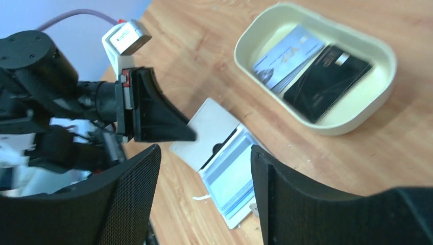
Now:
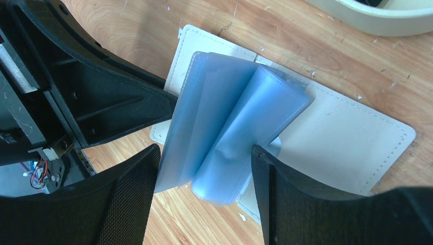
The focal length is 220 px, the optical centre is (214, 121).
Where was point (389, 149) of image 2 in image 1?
hidden
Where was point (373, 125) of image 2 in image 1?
[313, 175]
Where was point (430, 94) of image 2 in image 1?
[337, 163]
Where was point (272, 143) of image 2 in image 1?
hidden
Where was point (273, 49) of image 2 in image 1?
[271, 129]
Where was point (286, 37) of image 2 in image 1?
[278, 125]
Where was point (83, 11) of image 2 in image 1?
[164, 84]
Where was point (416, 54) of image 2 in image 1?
[332, 144]
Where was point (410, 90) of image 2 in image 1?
[329, 160]
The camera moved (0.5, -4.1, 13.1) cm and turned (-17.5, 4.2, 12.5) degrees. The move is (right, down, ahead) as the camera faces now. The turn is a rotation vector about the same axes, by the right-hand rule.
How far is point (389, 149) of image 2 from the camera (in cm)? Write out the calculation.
Match in image 1: hidden, so can't triangulate
Estimated depth ~ 11.8 cm
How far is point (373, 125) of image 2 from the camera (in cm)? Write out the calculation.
Match in image 1: (313, 175)
Lens distortion: small
Without the rotation = (313, 175) rotated by (17.5, -4.2, -12.5) degrees = (295, 87)
Parallax in x = 295 - 373 = -78 px
Pixels from centre = 295 - 214 = 81 px
Depth = (focal length * move right - pixels from centre * move ahead) / parallax = (220 * 0.5 - 81 * 13.1) / (-78) = (110 - 1061.1) / (-78) = -951.1 / (-78) = 12.2 cm
